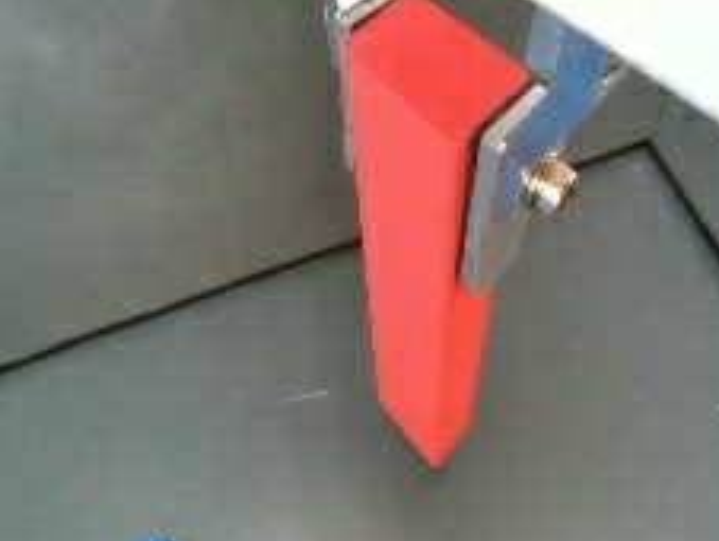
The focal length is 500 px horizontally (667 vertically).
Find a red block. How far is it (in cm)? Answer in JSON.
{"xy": [421, 84], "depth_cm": 12.6}
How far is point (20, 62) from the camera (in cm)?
25.7
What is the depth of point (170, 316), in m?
0.305
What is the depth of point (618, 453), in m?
0.276
